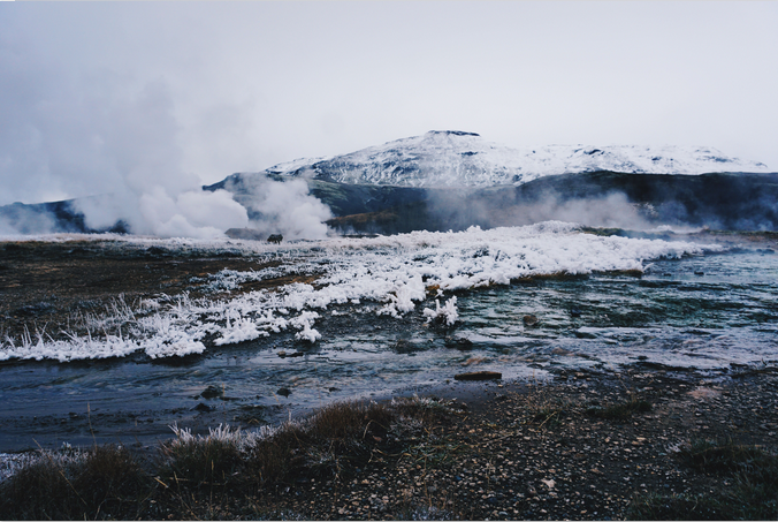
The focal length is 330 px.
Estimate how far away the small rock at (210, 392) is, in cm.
539.5
